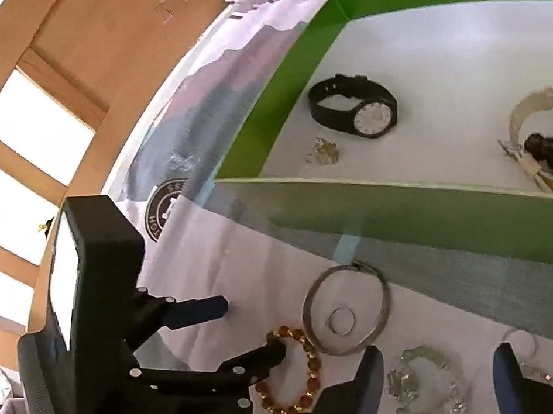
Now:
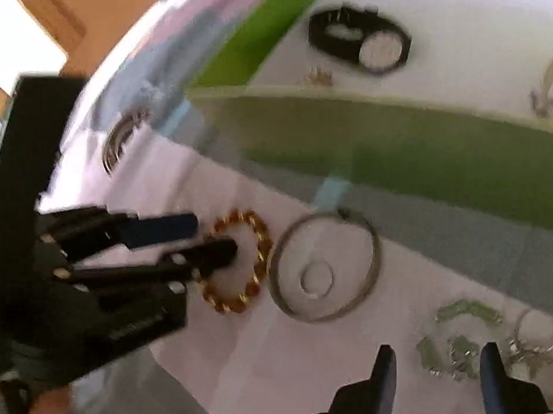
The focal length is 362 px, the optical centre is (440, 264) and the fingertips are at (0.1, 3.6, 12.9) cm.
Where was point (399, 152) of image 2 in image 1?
[396, 214]
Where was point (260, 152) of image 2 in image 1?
[284, 218]
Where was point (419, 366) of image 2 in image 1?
[430, 386]
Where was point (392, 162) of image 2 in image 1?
[392, 221]
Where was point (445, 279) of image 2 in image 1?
[442, 311]
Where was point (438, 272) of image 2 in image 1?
[436, 306]
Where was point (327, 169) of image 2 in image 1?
[342, 228]
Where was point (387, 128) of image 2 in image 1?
[383, 199]
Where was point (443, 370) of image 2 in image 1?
[449, 387]
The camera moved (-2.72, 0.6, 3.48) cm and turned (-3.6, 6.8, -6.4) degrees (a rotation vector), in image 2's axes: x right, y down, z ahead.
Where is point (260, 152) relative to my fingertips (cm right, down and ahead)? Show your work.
In image 1: (284, 218)
Lens distortion: too large to triangulate
Depth ≈ 18.6 cm
Right of the camera ≈ -10.6 cm
Down from the camera ≈ -6.6 cm
From the fingertips = (right, down, depth) − fingertips = (-10.6, -6.6, 18.6) − (0.1, 3.6, 12.9) = (-10.7, -10.2, 5.7) cm
Between the fingers? no
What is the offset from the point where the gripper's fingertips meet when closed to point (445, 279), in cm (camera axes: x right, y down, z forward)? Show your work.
In image 1: (442, 311)
Lens distortion: small
Without the rotation = (442, 311) rotated by (3.6, -6.8, 6.4) degrees = (395, 286)
Shift in x = 395 − 445 = -50 px
Pixels from centre = 395 − 440 = -45 px
Depth = (focal length × move right − pixels from centre × move ahead) ÷ shift = (362 × (-2.72) − (-45) × 3.48) ÷ (-50) = (-984.64 − (-156.6)) ÷ (-50) = -828.04 ÷ (-50) = 16.6 cm
Right of the camera = (x − centre x) × depth ÷ focal length = (445 − 440) × 16.6 ÷ 362 = 0.2 cm
Down from the camera = (y − centre y) × depth ÷ focal length = (279 − 264) × 16.6 ÷ 362 = 0.7 cm
From the fingertips = (right, down, depth) − fingertips = (0.2, 0.7, 16.6) − (0.1, 3.6, 12.9) = (0.1, -2.9, 3.7) cm
Between the fingers? no
